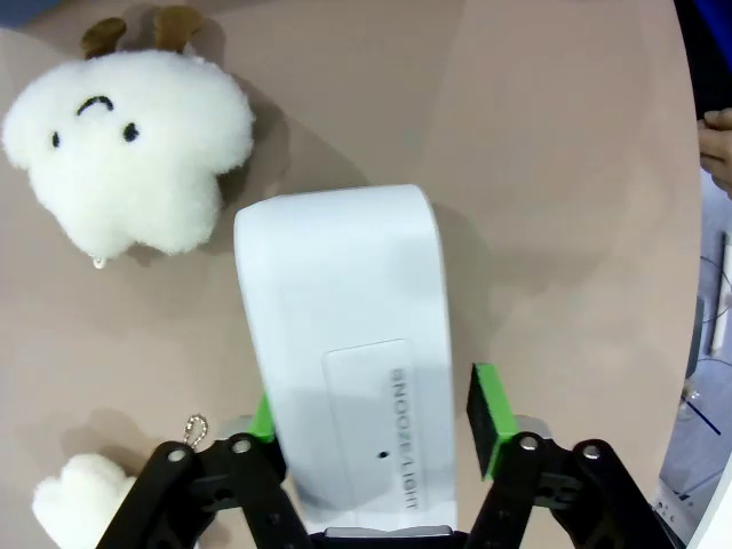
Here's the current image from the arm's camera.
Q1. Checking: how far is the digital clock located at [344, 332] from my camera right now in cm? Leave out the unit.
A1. 9.9

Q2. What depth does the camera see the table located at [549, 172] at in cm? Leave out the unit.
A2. 16.0

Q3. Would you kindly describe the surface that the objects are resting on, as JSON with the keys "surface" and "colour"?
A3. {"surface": "smooth tabletop", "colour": "beige"}

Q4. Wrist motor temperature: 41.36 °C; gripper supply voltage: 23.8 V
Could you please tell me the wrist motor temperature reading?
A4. The wrist motor temperature is 41.36 °C.

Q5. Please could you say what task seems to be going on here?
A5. The gripper seems to be picking up or placing a white alarm clock on the table.

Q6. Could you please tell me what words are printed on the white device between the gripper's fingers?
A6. The words "SNOOZE/LIGHT" are printed on it.

